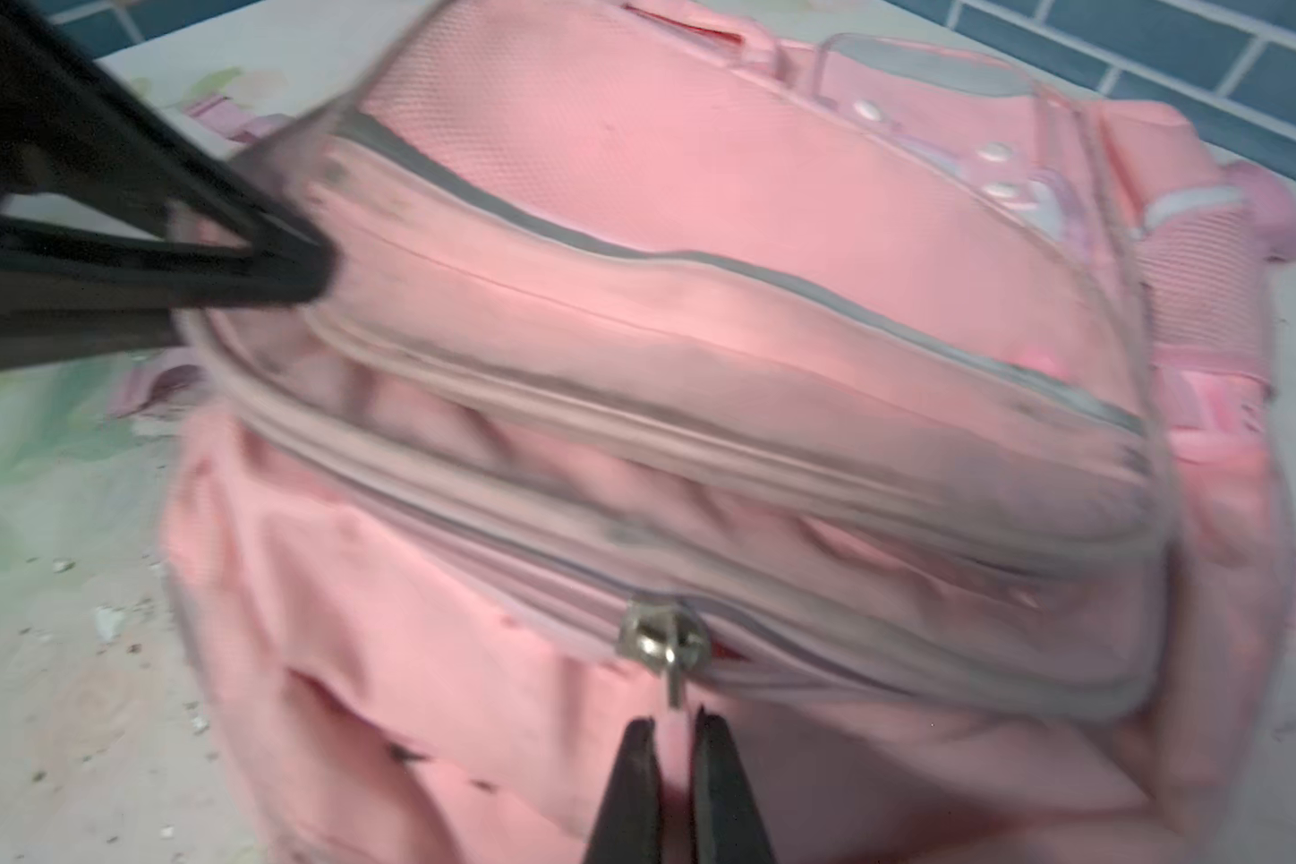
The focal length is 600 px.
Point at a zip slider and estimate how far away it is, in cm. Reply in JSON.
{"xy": [663, 637], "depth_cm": 10.1}
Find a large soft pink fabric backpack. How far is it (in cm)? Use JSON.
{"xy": [782, 346], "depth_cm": 14.5}
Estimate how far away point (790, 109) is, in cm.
20.7
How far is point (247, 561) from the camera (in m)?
0.12
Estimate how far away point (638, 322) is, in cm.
14.3
